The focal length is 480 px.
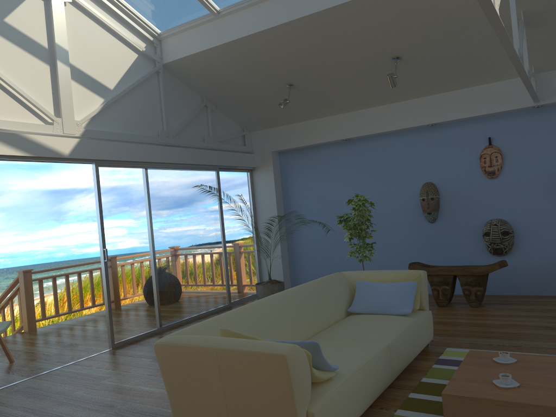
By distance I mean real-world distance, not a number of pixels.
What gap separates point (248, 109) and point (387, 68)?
83.5 inches

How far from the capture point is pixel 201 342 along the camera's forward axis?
2503 mm

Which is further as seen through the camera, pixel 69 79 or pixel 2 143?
pixel 69 79

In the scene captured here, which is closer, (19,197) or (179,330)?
(179,330)

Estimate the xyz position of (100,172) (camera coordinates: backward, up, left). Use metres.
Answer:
(-5.13, 0.38, 1.90)

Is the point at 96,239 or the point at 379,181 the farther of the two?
the point at 96,239

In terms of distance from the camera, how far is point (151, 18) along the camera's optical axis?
5.70m

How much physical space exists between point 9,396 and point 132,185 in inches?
96.0

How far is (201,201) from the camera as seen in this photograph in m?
6.46

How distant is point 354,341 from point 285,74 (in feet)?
12.2

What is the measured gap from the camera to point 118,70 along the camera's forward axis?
5.49 metres

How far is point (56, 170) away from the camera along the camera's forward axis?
1104 cm

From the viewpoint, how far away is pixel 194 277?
20.4ft

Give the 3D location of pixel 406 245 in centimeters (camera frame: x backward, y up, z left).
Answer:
(-651, -50, -174)

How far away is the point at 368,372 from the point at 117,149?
12.1 ft

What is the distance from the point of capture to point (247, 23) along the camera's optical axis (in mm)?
5313

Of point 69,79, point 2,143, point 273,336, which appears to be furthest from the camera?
point 69,79

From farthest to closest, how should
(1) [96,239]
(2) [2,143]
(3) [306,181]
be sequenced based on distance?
(1) [96,239] → (3) [306,181] → (2) [2,143]

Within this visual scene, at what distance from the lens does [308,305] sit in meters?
3.70

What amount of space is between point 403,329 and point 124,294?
3.13 m

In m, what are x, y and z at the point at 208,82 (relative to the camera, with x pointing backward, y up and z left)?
(-6.32, 1.65, 0.92)

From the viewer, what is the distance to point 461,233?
613cm

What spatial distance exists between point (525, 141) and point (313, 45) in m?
2.76
